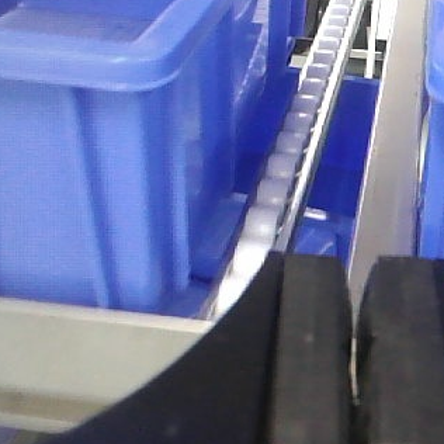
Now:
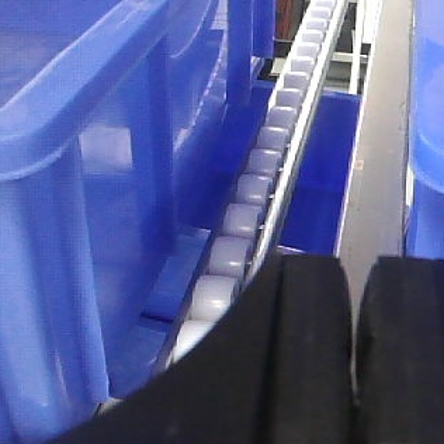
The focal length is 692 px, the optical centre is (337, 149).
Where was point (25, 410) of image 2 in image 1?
[128, 290]
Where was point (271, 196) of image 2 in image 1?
[305, 150]
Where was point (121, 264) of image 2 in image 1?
[196, 183]
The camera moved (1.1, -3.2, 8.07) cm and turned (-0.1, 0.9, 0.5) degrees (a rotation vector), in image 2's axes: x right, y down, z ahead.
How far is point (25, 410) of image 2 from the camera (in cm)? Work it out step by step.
Same point in image 1: (128, 290)
Lens distortion: small
Corrected for the turn = (128, 290) rotated by (0.1, -0.9, -0.5) degrees = (117, 291)
Shift in y = 291 - 410 = -119 px
Pixels from centre = 291 - 149 = 142 px
Depth = (focal length × move down - pixels from centre × move ahead) / shift = (692 × (-3.2) - 142 × 8.07) / (-119) = (-2214.4 - 1145.94) / (-119) = -3360.34 / (-119) = 28.2 cm
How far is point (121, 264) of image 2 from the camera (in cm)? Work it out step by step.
Same point in image 1: (196, 183)
Lens distortion: small
Corrected for the turn = (196, 183) rotated by (0.1, -0.9, -0.5) degrees = (185, 183)
Shift in y = 183 - 264 = -81 px
Pixels from centre = 183 - 149 = 34 px
Depth = (focal length × move down - pixels from centre × move ahead) / shift = (692 × (-3.2) - 34 × 8.07) / (-81) = (-2214.4 - 274.38) / (-81) = -2488.78 / (-81) = 30.7 cm
